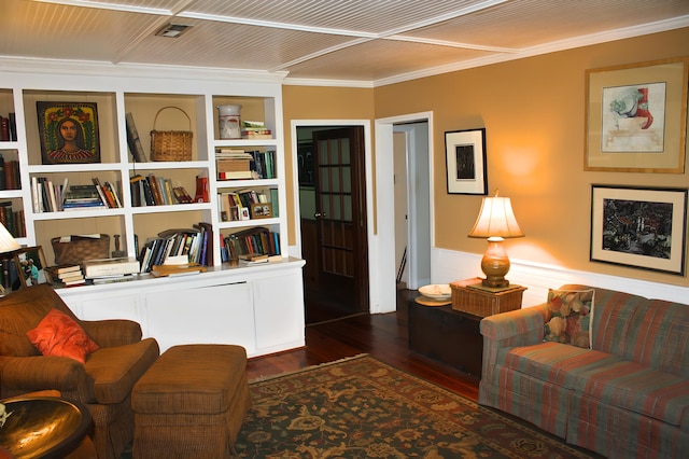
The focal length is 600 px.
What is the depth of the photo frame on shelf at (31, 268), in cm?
426.2
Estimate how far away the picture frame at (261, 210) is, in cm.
524.6
